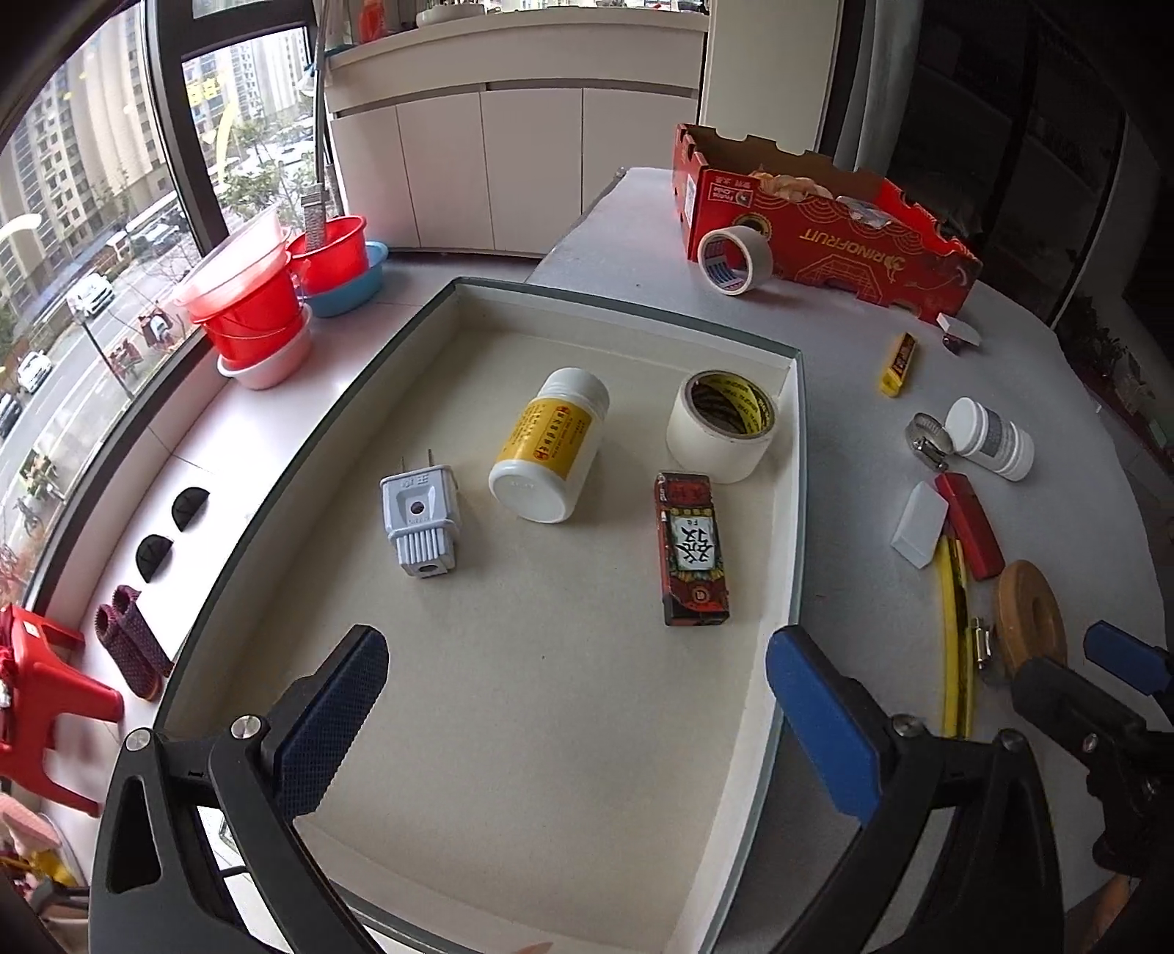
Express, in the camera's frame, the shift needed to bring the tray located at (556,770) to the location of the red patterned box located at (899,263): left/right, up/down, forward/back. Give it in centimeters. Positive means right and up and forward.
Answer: (29.2, 30.3, 14.3)
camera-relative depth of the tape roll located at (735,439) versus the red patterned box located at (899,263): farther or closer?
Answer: closer
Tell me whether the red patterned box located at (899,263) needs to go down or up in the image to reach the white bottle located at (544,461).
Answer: down
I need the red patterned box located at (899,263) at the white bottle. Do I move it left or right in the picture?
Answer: left
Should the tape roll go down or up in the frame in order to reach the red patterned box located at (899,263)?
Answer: up
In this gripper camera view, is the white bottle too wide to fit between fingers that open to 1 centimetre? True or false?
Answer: true
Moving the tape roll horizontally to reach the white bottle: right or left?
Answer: left
